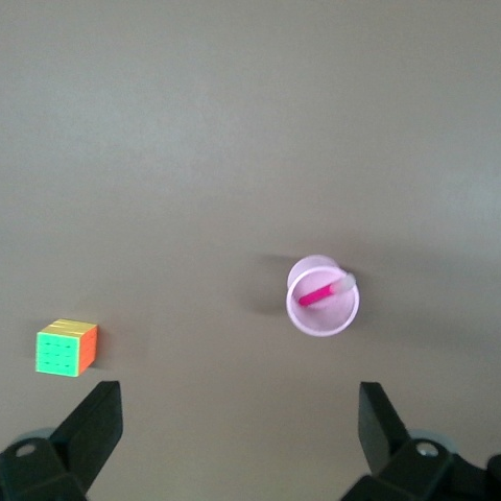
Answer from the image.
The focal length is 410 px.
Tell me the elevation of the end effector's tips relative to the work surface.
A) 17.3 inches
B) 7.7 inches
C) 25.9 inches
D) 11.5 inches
A)
